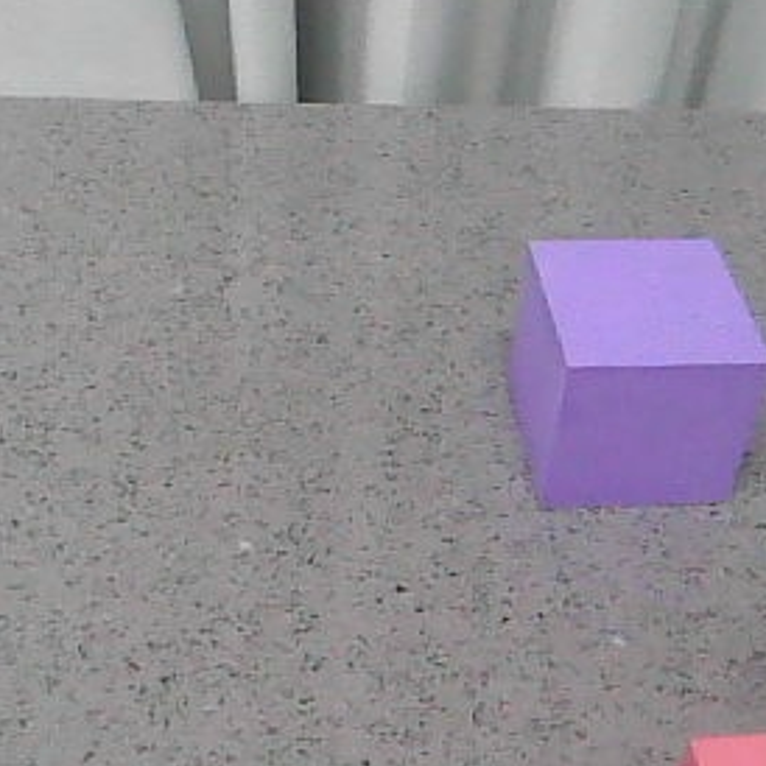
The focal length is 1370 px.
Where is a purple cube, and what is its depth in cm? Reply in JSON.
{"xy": [641, 373], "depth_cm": 39.3}
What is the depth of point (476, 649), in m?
0.39
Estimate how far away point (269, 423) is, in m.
0.45
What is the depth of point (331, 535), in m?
0.42
